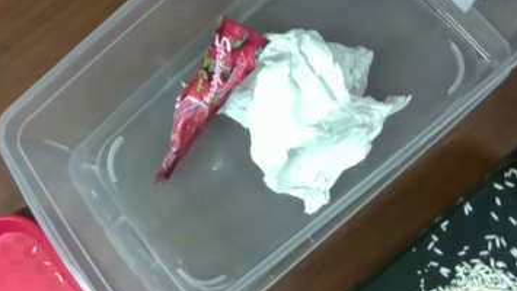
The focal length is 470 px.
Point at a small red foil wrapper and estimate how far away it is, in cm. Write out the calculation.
Location: (229, 64)
Endpoints: (159, 181), (247, 27)
Apparent size = sqrt((247 - 159)^2 + (181 - 27)^2) = 177 px
Actual size: about 13.5 cm
Depth = focal length * actual size / apparent size = 470 * 13.5 / 177 = 35.8 cm
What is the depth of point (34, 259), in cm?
39.5
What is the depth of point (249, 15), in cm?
39.6
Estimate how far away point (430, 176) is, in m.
0.35
